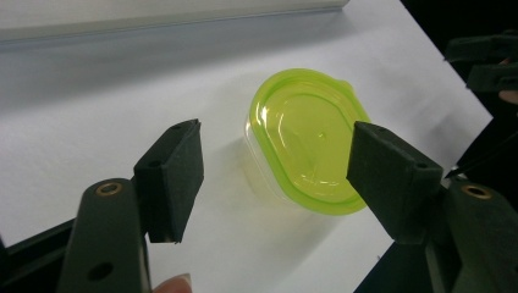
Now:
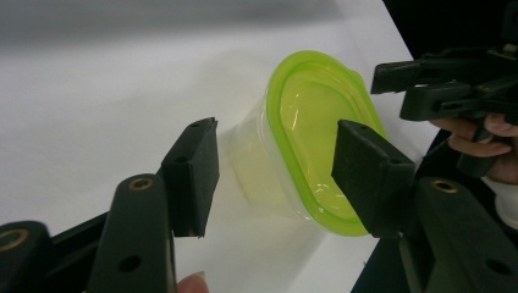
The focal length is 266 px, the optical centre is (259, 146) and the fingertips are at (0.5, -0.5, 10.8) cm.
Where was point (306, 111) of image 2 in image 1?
[291, 117]
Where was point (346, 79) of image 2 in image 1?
[333, 88]
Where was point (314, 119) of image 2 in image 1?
[302, 122]
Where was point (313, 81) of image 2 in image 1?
[299, 92]
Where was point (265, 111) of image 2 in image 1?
[249, 122]
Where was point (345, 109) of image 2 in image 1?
[334, 113]
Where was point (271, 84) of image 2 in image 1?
[255, 98]
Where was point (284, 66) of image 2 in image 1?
[268, 83]
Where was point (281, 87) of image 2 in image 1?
[264, 99]
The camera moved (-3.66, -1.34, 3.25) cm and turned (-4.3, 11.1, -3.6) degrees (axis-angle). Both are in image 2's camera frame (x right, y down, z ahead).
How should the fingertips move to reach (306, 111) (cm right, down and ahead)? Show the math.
Same point in image 1: (291, 117)
Lens distortion: small
With the camera's turn undone = (291, 117) rotated by (4.3, -11.1, 3.6) degrees = (242, 97)
Disparity in x = 242 - 306 = -64 px
Pixels from centre = 242 - 259 = -17 px
Depth = (focal length × move right - pixels from centre × move ahead) / disparity = (266 × (-3.66) - (-17) × 3.25) / (-64) = (-973.56 - (-55.25)) / (-64) = -918.31 / (-64) = 14.3 cm
Right of the camera = (x - centre x) × depth / focal length = (306 - 259) × 14.3 / 266 = 2.5 cm
Down from the camera = (y - centre y) × depth / focal length = (111 - 146) × 14.3 / 266 = -1.9 cm
From the fingertips = (right, down, depth) - fingertips = (2.5, -1.9, 14.3) - (0.5, -0.5, 10.8) = (2.0, -1.4, 3.5) cm
Is that point where the fingertips would close? no
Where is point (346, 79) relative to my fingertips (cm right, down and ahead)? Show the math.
Same point in image 1: (333, 88)
Lens distortion: small
With the camera's turn undone = (333, 88) rotated by (4.3, -11.1, 3.6) degrees = (285, 72)
Disparity in x = 285 - 346 = -61 px
Pixels from centre = 285 - 259 = 26 px
Depth = (focal length × move right - pixels from centre × move ahead) / disparity = (266 × (-3.66) - 26 × 3.25) / (-61) = (-973.56 - 84.5) / (-61) = -1058.06 / (-61) = 17.3 cm
Right of the camera = (x - centre x) × depth / focal length = (346 - 259) × 17.3 / 266 = 5.7 cm
Down from the camera = (y - centre y) × depth / focal length = (79 - 146) × 17.3 / 266 = -4.4 cm
From the fingertips = (right, down, depth) - fingertips = (5.7, -4.4, 17.3) - (0.5, -0.5, 10.8) = (5.2, -3.9, 6.5) cm
Is that point where the fingertips would close? no
